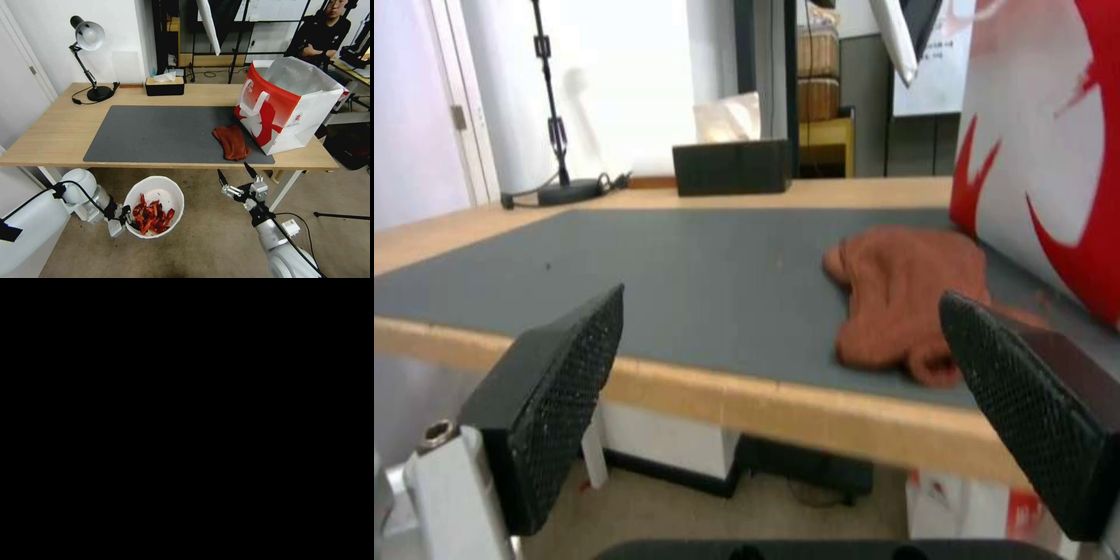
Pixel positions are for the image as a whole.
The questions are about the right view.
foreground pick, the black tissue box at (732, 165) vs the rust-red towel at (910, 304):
the rust-red towel
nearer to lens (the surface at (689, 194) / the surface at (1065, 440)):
the surface at (1065, 440)
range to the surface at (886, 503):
1076 millimeters
